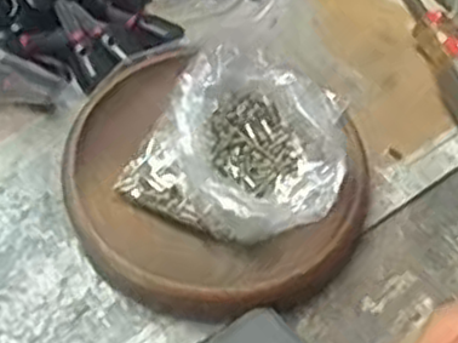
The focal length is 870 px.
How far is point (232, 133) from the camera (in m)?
0.313
